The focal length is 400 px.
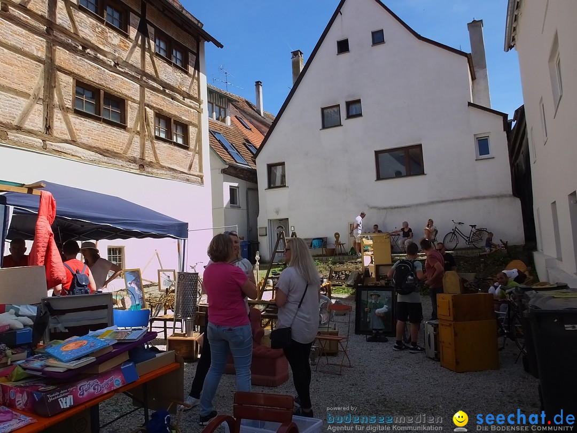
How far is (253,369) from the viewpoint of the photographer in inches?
203

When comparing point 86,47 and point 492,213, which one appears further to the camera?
point 492,213

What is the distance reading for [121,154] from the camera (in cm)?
1158

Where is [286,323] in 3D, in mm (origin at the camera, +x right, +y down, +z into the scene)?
(-23, 1029, 3814)

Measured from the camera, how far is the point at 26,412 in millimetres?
2223

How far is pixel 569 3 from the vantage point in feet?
16.6

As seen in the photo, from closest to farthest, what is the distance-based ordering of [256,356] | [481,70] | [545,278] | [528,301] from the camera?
1. [528,301]
2. [256,356]
3. [545,278]
4. [481,70]

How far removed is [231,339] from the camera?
12.0 ft

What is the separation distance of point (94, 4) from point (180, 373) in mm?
11657

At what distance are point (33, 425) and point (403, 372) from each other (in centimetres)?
461

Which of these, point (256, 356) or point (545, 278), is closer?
point (256, 356)

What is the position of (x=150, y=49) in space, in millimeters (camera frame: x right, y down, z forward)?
(-4478, -5414, 12875)

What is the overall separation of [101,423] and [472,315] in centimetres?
473

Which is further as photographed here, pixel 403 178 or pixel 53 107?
pixel 403 178

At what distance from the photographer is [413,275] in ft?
20.5

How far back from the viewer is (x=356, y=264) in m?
14.5

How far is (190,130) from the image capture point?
1457 cm

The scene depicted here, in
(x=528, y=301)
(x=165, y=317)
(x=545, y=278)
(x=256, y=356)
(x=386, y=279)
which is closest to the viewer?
(x=528, y=301)

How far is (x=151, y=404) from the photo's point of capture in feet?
10.9

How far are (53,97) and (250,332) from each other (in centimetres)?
899

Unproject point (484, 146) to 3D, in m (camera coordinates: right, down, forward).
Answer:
(7.59, -2.70, 15.40)

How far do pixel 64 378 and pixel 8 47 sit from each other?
369 inches

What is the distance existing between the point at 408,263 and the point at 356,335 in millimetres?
2189
